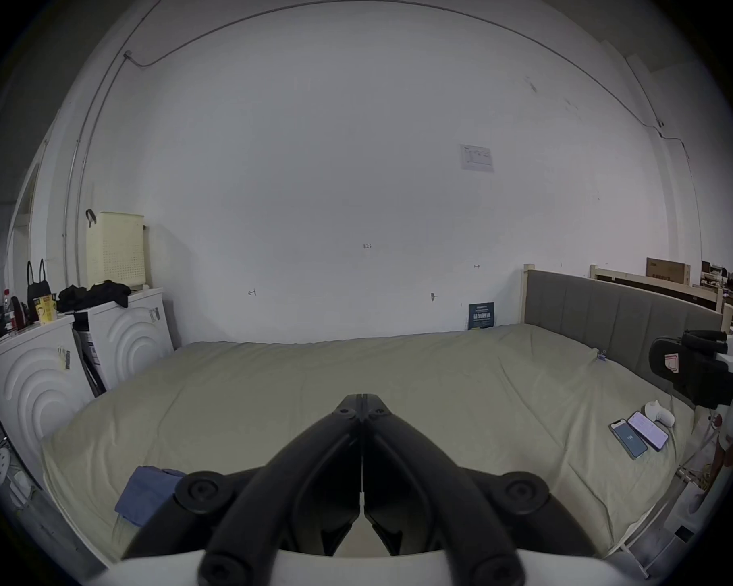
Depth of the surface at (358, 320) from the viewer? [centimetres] Roughly 121.8 centimetres
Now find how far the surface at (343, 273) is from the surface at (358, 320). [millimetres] Roughly 264 millimetres
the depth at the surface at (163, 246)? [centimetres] Roughly 109.4 centimetres
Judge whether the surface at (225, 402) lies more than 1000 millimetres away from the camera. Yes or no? No
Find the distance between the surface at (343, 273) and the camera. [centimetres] Roughly 117.7 centimetres
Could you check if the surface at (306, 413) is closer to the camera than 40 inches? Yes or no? Yes
